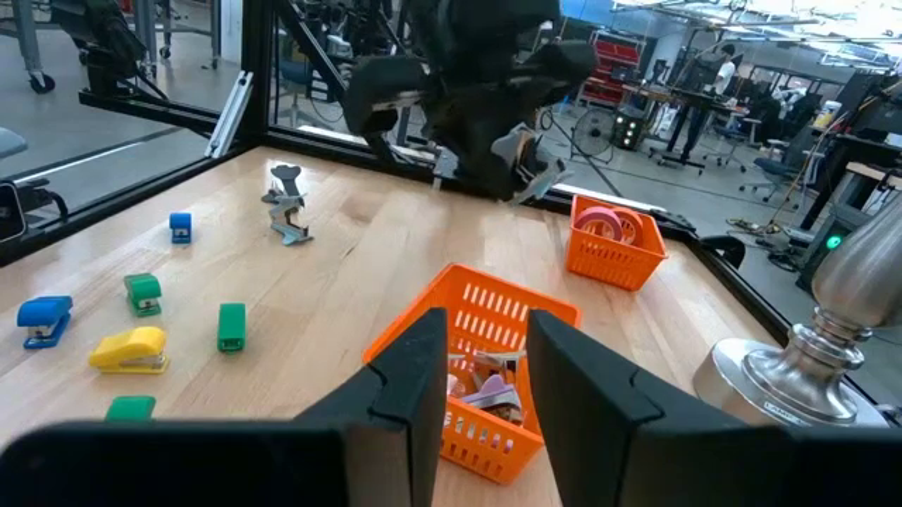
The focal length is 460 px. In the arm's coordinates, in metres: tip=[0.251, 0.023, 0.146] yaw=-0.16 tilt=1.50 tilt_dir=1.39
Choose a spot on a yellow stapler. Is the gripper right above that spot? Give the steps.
Yellow stapler: pixel (127, 352)
Spot straight below the gripper: below the picture
Gap right in the picture: about -0.178 m
Gap up in the picture: about 0.129 m
Picture right, in the arm's axes = (cos(yaw), sin(yaw)) = (cos(-0.16), sin(-0.16)) = (0.987, -0.159)
Picture up, in the arm's axes = (-sin(yaw), cos(yaw)) = (0.159, 0.987)
Move = gap right * picture right + gap up * picture up = -0.178 * (0.987, -0.159) + 0.129 * (0.159, 0.987) = (-0.155, 0.156) m
Target = tip + move = (0.251, 0.023) + (-0.155, 0.156) = (0.096, 0.179) m
Distance to move = sqrt((-0.155)^2 + 0.156^2) = 0.220 m
Lined up (within 0.02 m)? 0.220 >= 0.02, so no
